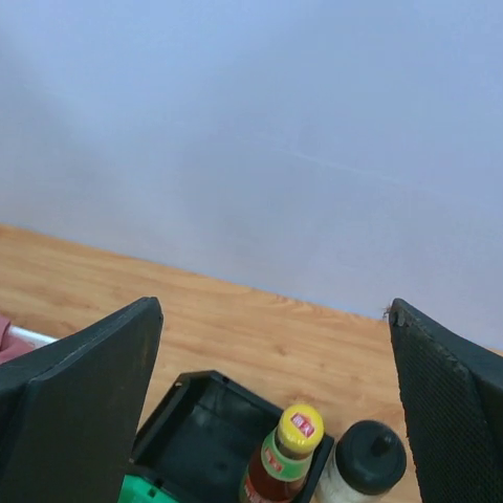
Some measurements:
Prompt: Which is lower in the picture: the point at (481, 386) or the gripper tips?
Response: The point at (481, 386)

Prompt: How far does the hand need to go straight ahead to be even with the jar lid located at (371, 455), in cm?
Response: 3.9 centimetres

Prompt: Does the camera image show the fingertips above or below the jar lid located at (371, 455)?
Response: Above

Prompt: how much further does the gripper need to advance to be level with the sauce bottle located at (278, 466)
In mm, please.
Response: 16 millimetres

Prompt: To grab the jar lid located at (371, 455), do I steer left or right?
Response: Right

